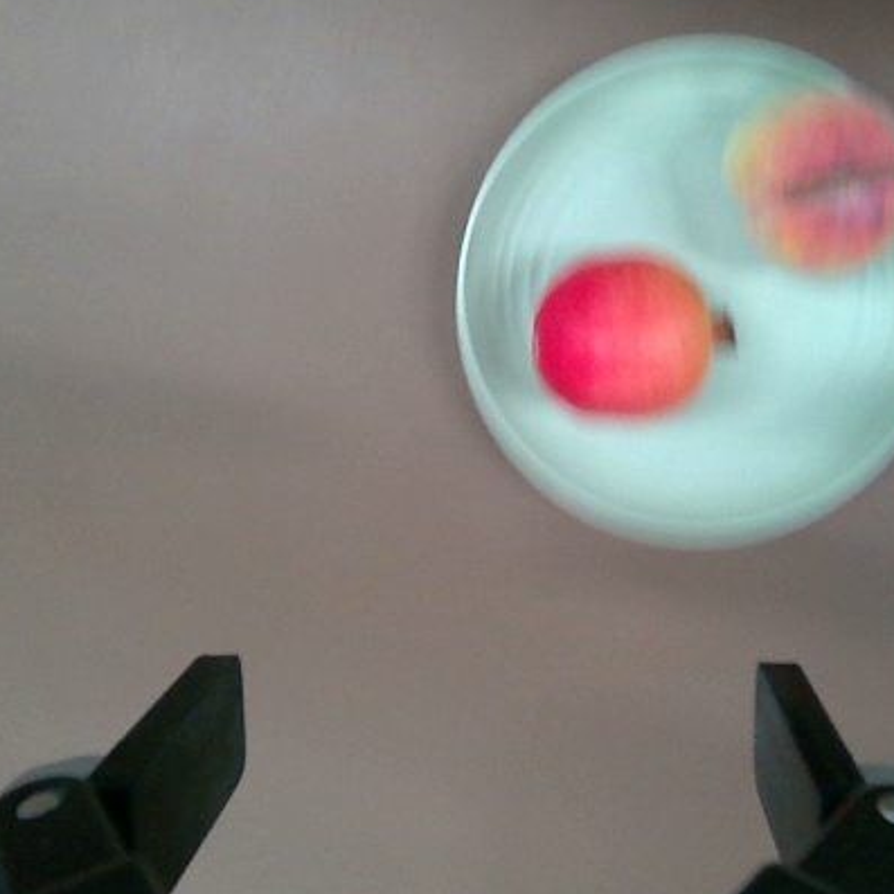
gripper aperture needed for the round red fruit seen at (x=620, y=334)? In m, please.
Maybe 0.078m.
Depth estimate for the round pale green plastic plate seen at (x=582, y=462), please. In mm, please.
427mm, roughly.
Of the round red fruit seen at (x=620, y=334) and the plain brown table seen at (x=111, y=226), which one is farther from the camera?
The plain brown table sits farther back.
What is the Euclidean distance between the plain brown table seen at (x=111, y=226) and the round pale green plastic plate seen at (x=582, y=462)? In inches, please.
It's about 10.2in.
